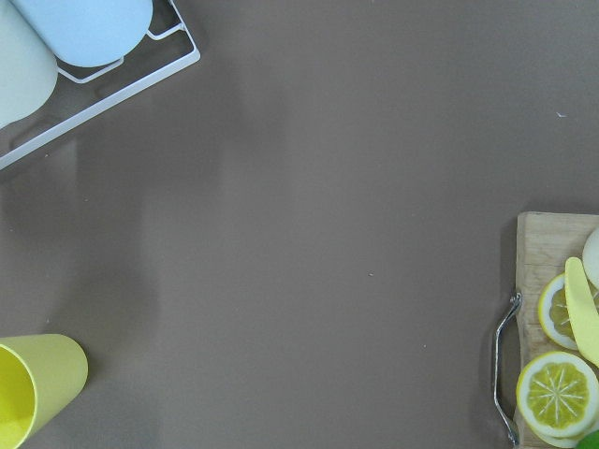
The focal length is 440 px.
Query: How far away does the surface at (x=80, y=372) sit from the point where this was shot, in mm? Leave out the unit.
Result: 333
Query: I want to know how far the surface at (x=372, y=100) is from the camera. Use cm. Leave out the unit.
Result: 35.7
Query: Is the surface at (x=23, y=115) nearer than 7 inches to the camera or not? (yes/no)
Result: No
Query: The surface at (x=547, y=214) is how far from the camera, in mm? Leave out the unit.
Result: 329
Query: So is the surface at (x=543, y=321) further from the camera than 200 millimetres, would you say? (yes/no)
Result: Yes
